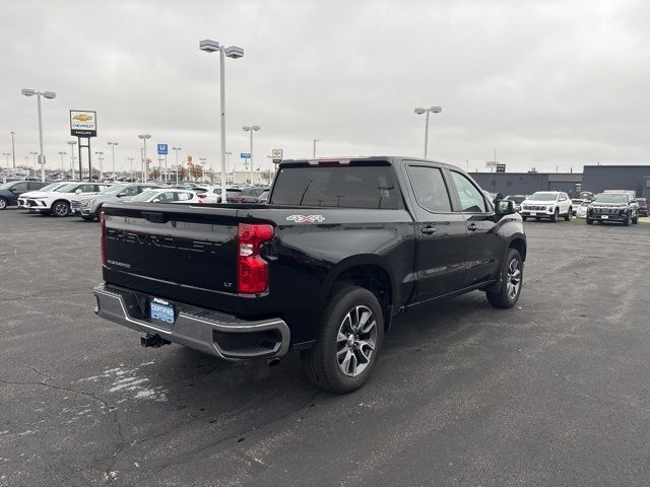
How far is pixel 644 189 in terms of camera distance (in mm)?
62438

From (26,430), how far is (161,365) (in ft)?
4.39

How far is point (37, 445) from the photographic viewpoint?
316 centimetres

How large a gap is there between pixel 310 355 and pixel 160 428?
1.18 m

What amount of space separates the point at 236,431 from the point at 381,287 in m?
1.80

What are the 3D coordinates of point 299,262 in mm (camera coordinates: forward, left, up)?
(3455, 185, -134)

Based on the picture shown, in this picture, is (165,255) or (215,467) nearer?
(215,467)

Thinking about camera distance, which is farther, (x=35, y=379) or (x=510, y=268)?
(x=510, y=268)

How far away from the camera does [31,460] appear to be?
9.84 feet

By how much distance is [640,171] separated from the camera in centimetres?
6350

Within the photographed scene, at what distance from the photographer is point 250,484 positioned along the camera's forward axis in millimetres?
2795

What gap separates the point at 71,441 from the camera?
322 cm

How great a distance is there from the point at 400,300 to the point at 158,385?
7.43 feet

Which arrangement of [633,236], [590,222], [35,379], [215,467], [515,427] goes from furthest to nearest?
[590,222] > [633,236] > [35,379] > [515,427] > [215,467]

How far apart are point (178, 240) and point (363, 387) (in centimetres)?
196

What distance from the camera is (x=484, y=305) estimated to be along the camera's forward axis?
7023mm

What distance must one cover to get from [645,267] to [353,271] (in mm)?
10185

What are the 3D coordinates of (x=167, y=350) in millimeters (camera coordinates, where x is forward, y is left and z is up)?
(5004, 1631, -1107)

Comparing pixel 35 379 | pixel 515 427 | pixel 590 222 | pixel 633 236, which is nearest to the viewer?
pixel 515 427

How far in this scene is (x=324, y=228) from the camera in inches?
144

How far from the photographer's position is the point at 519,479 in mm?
2879

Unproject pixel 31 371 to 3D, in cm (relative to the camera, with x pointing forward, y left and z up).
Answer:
(438, 265, -116)
